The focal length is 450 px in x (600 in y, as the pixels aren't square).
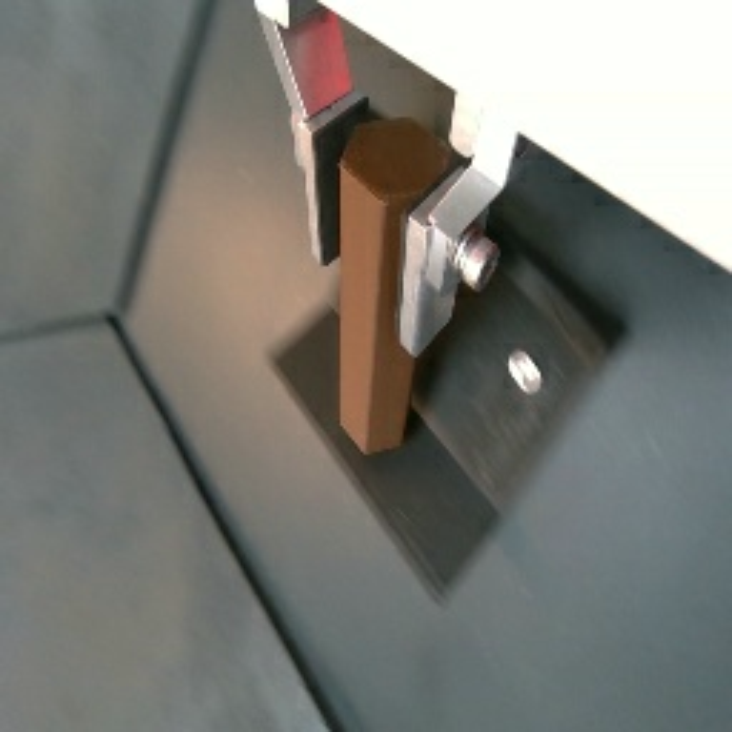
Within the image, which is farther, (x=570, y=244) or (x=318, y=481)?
(x=318, y=481)

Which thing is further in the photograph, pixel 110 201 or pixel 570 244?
pixel 110 201

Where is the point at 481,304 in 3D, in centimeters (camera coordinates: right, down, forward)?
(5.4, -2.0, 19.5)

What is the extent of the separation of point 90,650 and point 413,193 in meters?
0.296

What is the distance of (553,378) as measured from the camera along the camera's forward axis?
18.1cm

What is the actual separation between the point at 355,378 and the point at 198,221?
0.190 m

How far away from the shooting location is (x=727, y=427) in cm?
15.6

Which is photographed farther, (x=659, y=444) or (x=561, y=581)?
(x=561, y=581)

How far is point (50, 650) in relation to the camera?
280 millimetres

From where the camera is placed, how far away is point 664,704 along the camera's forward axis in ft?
0.564

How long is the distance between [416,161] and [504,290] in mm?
78

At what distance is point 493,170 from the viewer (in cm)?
10.5

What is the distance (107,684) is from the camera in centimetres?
27.1

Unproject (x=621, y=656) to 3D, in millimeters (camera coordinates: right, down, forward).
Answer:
(107, 88, 179)

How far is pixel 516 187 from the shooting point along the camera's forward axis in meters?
0.190

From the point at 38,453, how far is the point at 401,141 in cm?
33.5

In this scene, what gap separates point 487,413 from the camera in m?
0.197

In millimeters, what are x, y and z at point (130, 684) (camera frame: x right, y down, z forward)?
(-139, 147, 270)

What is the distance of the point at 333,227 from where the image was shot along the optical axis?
5.89 inches

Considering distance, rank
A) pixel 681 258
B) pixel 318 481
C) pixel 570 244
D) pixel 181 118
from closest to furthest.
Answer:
pixel 681 258 → pixel 570 244 → pixel 318 481 → pixel 181 118

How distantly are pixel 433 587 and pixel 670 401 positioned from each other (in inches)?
4.14

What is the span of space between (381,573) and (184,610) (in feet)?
0.445

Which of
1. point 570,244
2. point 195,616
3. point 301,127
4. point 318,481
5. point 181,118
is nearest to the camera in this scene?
point 301,127
